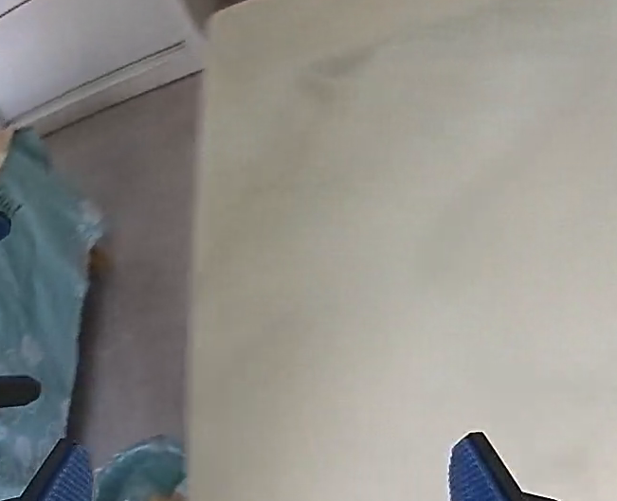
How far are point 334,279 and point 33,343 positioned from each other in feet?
3.098

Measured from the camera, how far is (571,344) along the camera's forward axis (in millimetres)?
256

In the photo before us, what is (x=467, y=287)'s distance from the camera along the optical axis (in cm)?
28.9

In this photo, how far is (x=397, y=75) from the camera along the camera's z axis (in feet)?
1.297

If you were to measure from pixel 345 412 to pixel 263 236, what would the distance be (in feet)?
0.408

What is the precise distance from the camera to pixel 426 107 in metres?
0.370

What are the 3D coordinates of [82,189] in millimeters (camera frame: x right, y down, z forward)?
(-682, -193, 1676)

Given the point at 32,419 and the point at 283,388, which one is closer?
the point at 283,388

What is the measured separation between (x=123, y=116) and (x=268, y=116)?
1.593 metres

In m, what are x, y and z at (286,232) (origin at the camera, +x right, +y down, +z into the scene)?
(-0.013, -0.011, 0.345)

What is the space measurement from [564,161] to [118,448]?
3.558 ft

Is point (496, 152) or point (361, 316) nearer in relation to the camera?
point (361, 316)

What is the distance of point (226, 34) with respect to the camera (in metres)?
0.499

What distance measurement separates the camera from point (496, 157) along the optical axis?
0.330 metres

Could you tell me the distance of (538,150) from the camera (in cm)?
32.4

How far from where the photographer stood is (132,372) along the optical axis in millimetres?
1229

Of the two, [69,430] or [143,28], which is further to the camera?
[143,28]

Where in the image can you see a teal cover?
[17,335]
